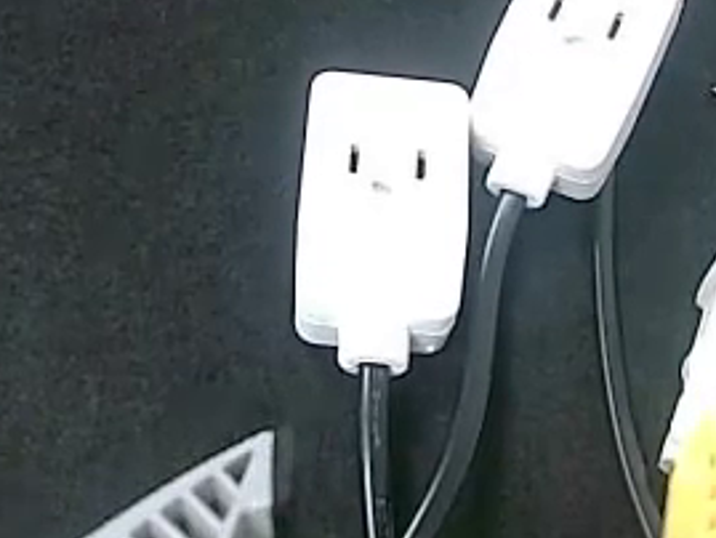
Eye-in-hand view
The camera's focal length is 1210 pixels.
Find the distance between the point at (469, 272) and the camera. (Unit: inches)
8.9 inches.
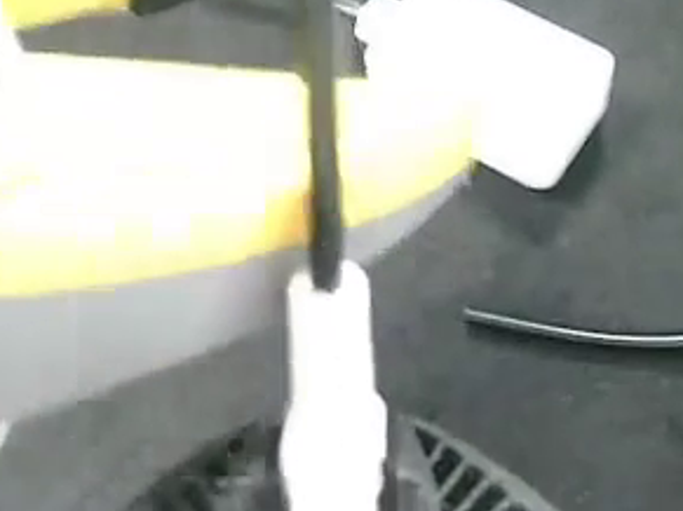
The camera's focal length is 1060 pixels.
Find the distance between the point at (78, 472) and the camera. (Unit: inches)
9.1 inches.
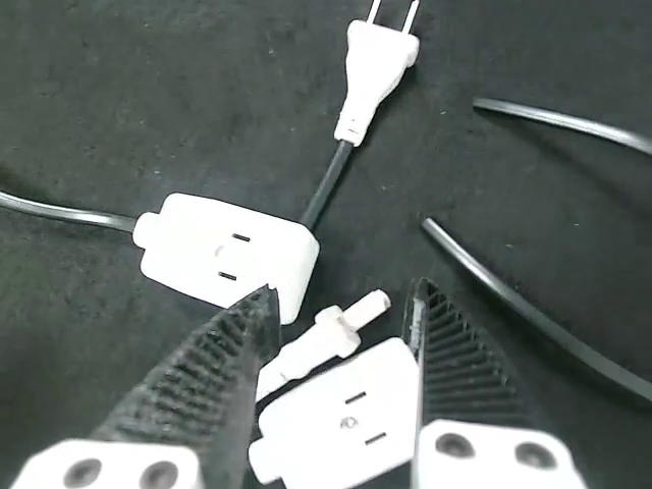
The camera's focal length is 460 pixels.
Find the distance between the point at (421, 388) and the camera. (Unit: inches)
3.6 inches.
